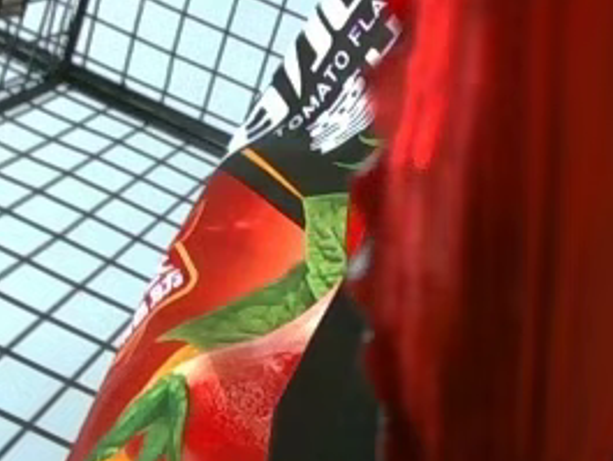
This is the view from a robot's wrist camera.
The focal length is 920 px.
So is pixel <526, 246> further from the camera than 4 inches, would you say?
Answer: no
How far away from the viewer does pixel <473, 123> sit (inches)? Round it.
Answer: roughly 2 inches
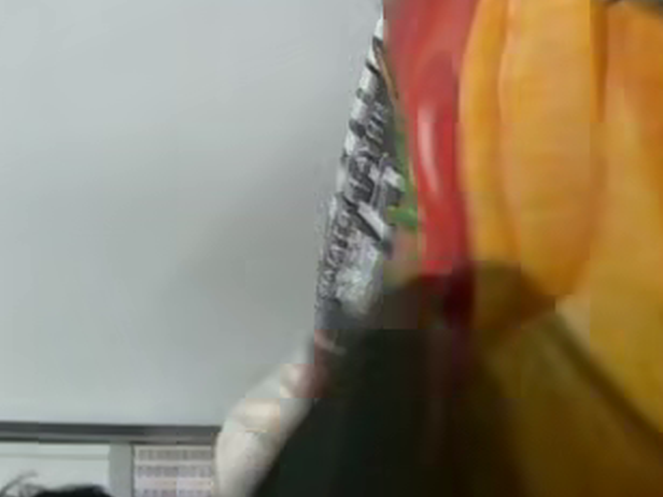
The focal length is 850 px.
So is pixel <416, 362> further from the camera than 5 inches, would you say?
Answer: no
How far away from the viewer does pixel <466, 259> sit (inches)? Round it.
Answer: roughly 3 inches
